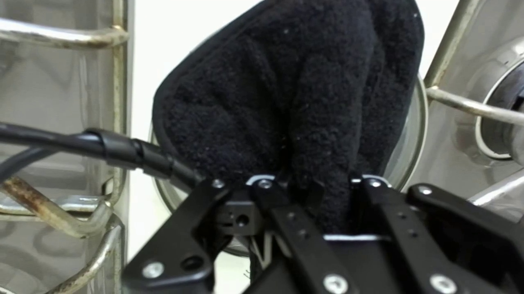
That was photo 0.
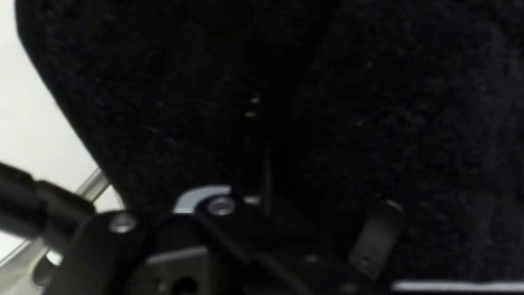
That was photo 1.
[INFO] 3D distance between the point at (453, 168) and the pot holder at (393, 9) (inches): 2
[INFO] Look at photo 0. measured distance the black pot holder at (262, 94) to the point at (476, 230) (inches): 4
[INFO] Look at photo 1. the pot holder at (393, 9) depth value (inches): 5
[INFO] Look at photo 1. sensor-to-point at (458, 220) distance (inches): 6
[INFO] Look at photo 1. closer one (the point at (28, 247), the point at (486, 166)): point at (486, 166)
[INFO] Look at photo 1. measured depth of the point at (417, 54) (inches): 5
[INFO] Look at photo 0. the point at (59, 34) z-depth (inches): 4
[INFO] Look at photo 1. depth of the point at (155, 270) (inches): 5
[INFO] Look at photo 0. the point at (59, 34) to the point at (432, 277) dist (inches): 6
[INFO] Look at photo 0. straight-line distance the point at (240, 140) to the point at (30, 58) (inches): 5
